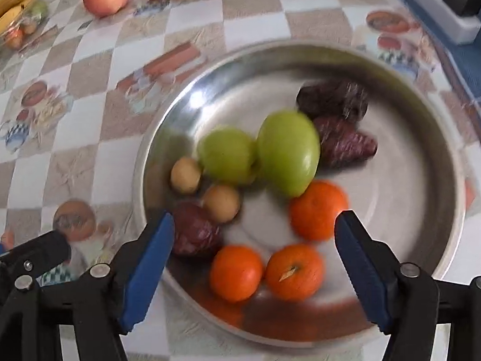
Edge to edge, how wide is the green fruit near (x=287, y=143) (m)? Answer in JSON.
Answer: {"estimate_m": 0.036}
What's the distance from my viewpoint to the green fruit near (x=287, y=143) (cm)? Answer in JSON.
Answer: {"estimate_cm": 15.9}
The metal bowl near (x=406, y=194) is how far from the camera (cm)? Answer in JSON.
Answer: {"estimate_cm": 18.3}
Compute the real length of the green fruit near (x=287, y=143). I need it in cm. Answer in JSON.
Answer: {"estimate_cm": 5.2}
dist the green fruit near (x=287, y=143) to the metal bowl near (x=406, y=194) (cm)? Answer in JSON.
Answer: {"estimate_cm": 10.4}
